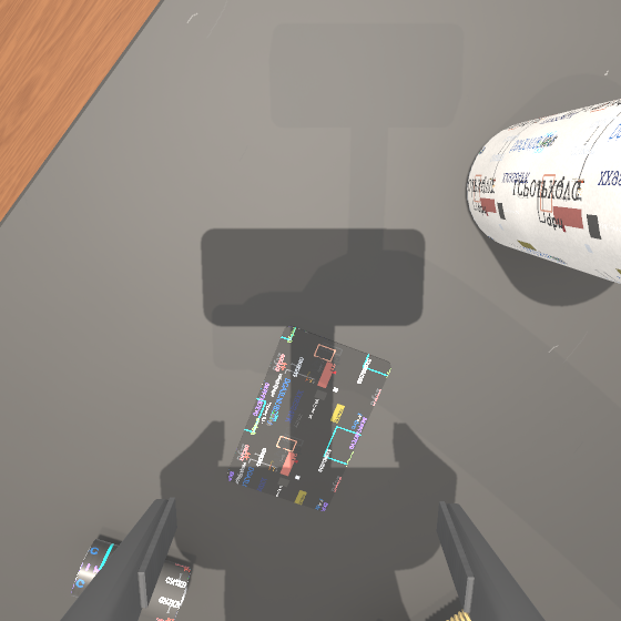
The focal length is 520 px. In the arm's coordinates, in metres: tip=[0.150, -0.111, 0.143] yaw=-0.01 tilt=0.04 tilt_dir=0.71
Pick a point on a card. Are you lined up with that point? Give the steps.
Card: at (307, 418)
Where the gripper would land: (302, 371)
Gap right in the picture ≈ 0.002 m
Gap up in the picture ≈ -0.024 m
Picture right, in the arm's axes = (cos(yaw), sin(yaw)) = (cos(-0.01), sin(-0.01)) = (1.000, -0.010)
Picture up, in the arm's axes = (-sin(yaw), cos(yaw)) = (0.010, 1.000)
Move = gap right × picture right + gap up × picture up = 0.002 × (1.000, -0.010) + (-0.024) × (0.010, 1.000) = (0.002, -0.024) m
New position = tip + move = (0.150, -0.111) + (0.002, -0.024) = (0.152, -0.135) m
Distance to move = √(0.002² + (-0.024)²) = 0.024 m
Lined up (within 0.02 m)? 0.024 ≥ 0.02, so no
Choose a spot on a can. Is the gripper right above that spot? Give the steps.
Can: at (555, 189)
Where the gripper would land: (302, 371)
Gap right in the picture ≈ 0.070 m
Gap up in the picture ≈ 0.087 m
Picture right, in the arm's axes = (cos(yaw), sin(yaw)) = (cos(-0.01), sin(-0.01)) = (1.000, -0.010)
Picture up, in the arm's axes = (-sin(yaw), cos(yaw)) = (0.010, 1.000)
Move = gap right × picture right + gap up × picture up = 0.070 × (1.000, -0.010) + 0.087 × (0.010, 1.000) = (0.071, 0.086) m
New position = tip + move = (0.150, -0.111) + (0.071, 0.086) = (0.221, -0.025) m
Distance to move = √(0.071² + 0.086²) = 0.112 m
Lined up (within 0.02 m)? 0.112 ≥ 0.02, so no
